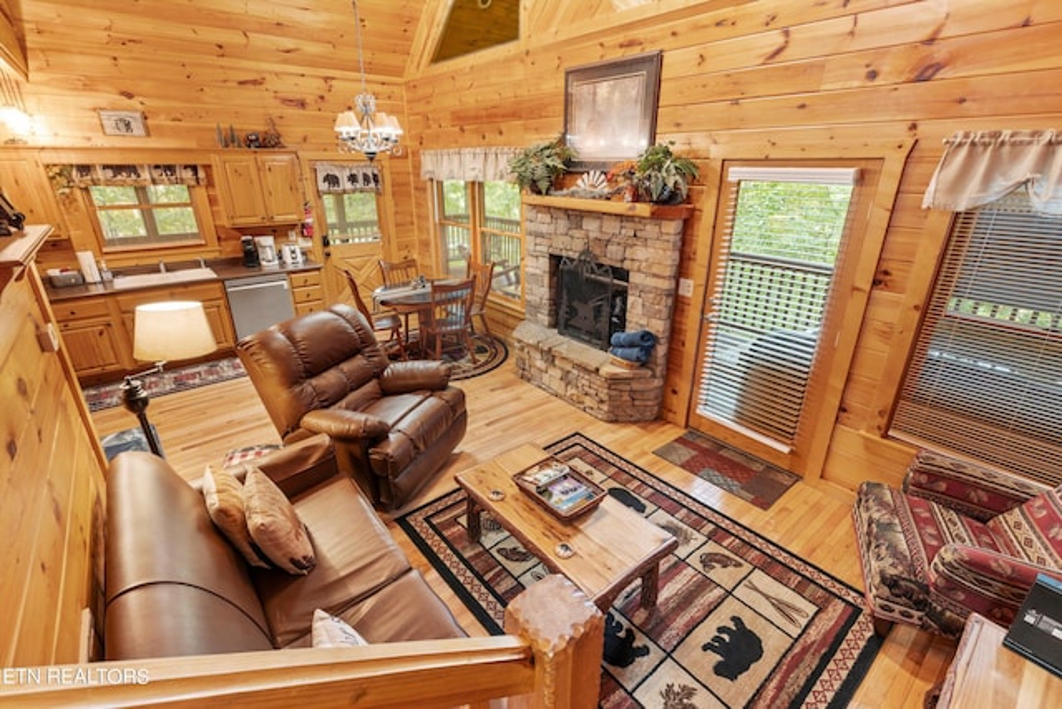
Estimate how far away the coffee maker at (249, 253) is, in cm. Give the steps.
Edge pixels: (248, 235), (252, 267)
Physical span ≈ 35.8 cm
Apparent span = √((252 - 248)² + (267 - 235)²) = 32 px
Focal length ≈ 480 px
Distance = focal length × physical span / apparent span = 480 × 35.8 / 32 = 537.0 cm
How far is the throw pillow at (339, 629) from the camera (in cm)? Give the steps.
Edge pixels: (311, 640), (367, 640)
Physical span ≈ 17.5 cm
Apparent span = 367 - 311 = 56 px
Distance = focal length × physical span / apparent span = 480 × 17.5 / 56 = 150.0 cm
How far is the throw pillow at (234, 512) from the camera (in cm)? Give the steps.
Edge pixels: (219, 467), (250, 565)
Physical span ≈ 39.3 cm
Apparent span = √((250 - 219)² + (565 - 467)²) = 103 px
Distance = focal length × physical span / apparent span = 480 × 39.3 / 103 = 183.1 cm
